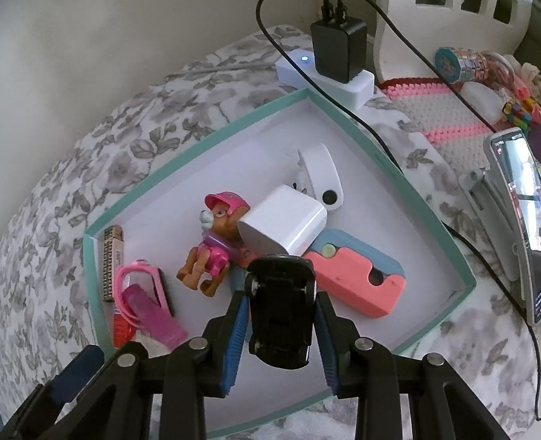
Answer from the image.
Q: Is the spot at x=426, y=93 more than 59 centimeters from where the picture was taken? Reply YES or NO.
A: NO
Q: Is the spot at x=237, y=52 more than 66 centimeters from where the picture was taken? Reply YES or NO.
A: NO
Q: Is the spot at x=317, y=258 more than 20 centimeters from where the picture was taken? Reply YES or NO.
A: NO
Q: Is the spot at x=170, y=128 more than 20 centimeters from where the picture was taken? Reply YES or NO.
A: YES
Q: Is the spot at x=175, y=267 more than 11 centimeters from where the picture was taken? Reply YES or NO.
A: YES
Q: Is the spot at x=220, y=297 more than 30 centimeters from where the picture was taken? Reply YES or NO.
A: NO
